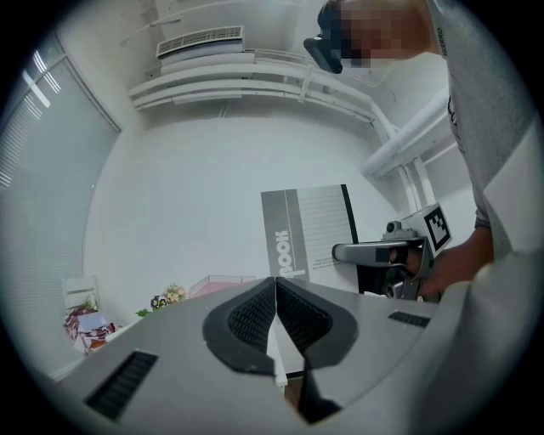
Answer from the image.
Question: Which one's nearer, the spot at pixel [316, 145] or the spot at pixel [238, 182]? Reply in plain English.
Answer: The spot at pixel [238, 182] is closest.

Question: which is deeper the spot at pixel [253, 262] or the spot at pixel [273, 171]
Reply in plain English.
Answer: It's the spot at pixel [273, 171].

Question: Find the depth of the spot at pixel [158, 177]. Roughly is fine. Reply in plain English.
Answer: It's roughly 94 cm from the lens.

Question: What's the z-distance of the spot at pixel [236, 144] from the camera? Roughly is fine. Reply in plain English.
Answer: Its depth is about 113 cm.

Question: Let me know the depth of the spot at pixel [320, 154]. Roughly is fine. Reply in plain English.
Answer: It's 122 cm away.

